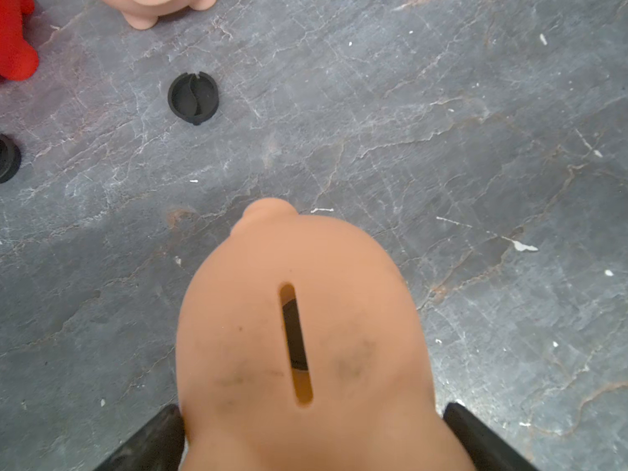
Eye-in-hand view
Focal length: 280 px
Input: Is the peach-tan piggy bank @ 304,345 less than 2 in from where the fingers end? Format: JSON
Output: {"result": true}
